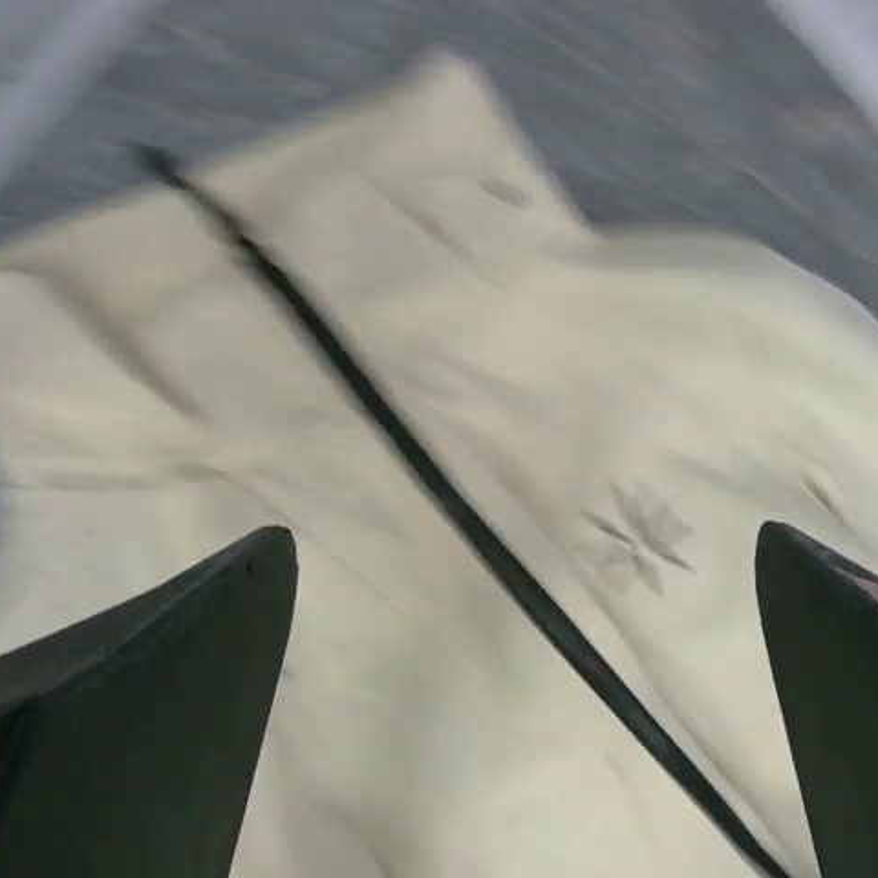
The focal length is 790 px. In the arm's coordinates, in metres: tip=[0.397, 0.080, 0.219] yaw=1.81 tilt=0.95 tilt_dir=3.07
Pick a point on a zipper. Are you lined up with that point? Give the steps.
Zipper: pixel (364, 388)
Spot straight below the gripper: (351, 489)
Error right in the picture: about 0.007 m
Error up in the picture: about 0.042 m
Picture right, in the arm's axes = (cos(yaw), sin(yaw)) = (cos(1.81), sin(1.81)) = (-0.237, 0.972)
Picture up, in the arm's axes = (-sin(yaw), cos(yaw)) = (-0.972, -0.237)
Move = error right * picture right + error up * picture up = 0.007 * (-0.237, 0.972) + 0.042 * (-0.972, -0.237) = (-0.042, -0.003) m
Target = tip + move = (0.397, 0.080) + (-0.042, -0.003) = (0.355, 0.077) m
Length of the move = sqrt((-0.042)^2 + (-0.003)^2) = 0.042 m
Lined up (within 0.02 m)? 0.042 >= 0.02, so no
